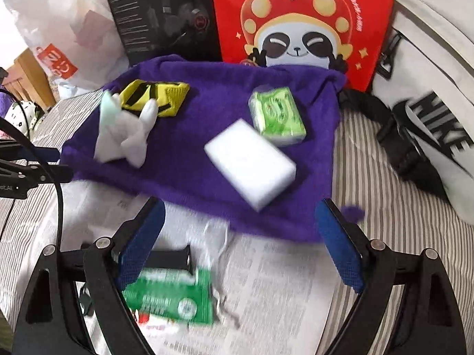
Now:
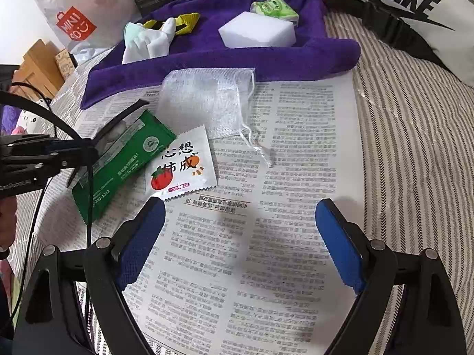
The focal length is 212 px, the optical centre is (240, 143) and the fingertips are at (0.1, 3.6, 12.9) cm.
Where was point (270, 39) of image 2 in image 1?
[259, 195]
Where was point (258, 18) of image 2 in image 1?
[254, 140]
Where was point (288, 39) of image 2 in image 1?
[284, 185]
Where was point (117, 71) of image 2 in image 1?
[89, 164]
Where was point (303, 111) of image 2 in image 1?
[279, 287]
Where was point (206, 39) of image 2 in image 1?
[190, 141]
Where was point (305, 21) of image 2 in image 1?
[312, 133]
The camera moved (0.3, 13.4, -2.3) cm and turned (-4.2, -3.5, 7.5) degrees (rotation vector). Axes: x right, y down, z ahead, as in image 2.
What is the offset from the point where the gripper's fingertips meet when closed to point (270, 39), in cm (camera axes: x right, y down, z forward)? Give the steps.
Same point in image 1: (259, 195)
Lens distortion: too large to triangulate
Estimated depth: about 19.7 cm
Right of the camera: about 3.1 cm
Down from the camera: about -10.6 cm
From the fingertips = (right, down, depth) - fingertips = (3.1, -10.6, 19.7) - (0.1, 3.6, 12.9) = (3.0, -14.2, 6.8) cm
If I closed now, would that point be between the fingertips? no
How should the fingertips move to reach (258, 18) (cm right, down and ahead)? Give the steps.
Same point in image 1: (254, 140)
Lens distortion: too large to triangulate
Estimated depth: about 22.2 cm
Right of the camera: about 2.2 cm
Down from the camera: about -15.1 cm
From the fingertips = (right, down, depth) - fingertips = (2.2, -15.1, 22.2) - (0.1, 3.6, 12.9) = (2.1, -18.7, 9.3) cm
If I closed now, would that point be between the fingertips? no
